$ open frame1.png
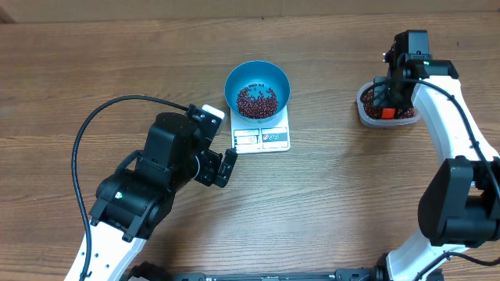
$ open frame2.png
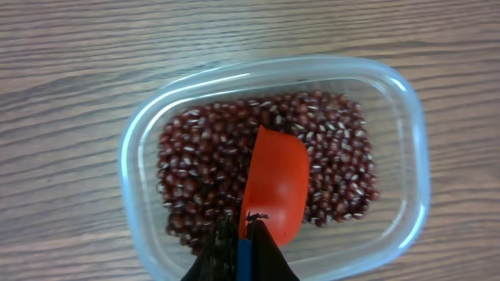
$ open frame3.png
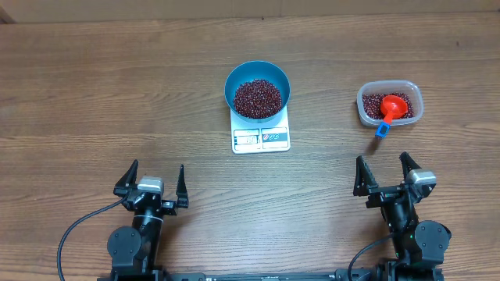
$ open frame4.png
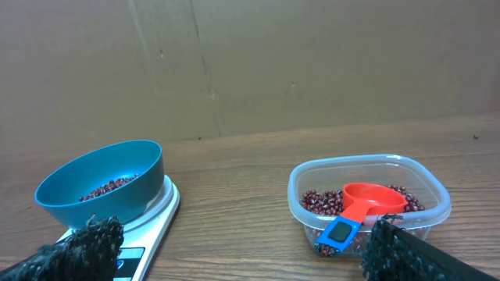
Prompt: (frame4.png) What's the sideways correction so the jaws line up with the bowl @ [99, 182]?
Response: Relative to the jaws, the side-to-side position of the bowl @ [99, 182] is 252 mm to the left.

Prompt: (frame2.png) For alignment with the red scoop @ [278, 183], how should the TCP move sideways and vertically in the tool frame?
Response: In its own frame, the gripper should go toward the red scoop @ [278, 183] by 15 mm to the right and 1 mm up.

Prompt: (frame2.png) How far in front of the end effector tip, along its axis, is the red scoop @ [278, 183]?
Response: The red scoop @ [278, 183] lies ahead of the gripper tips, along the gripper axis, by 31 mm.

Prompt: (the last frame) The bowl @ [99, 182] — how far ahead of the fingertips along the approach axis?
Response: For the fingertips to be even with the bowl @ [99, 182], the arm must advance 283 mm.

